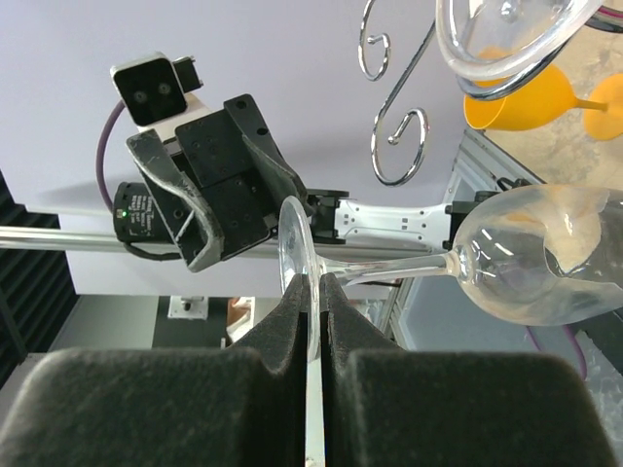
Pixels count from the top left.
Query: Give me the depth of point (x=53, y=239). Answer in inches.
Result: roughly 29.2 inches
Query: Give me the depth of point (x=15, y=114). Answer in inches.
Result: roughly 26.8 inches
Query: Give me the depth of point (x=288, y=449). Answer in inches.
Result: roughly 2.7 inches
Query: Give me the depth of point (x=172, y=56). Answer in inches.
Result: roughly 25.1 inches
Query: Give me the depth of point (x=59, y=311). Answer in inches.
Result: roughly 144.0 inches
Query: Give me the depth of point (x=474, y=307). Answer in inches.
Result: roughly 27.7 inches
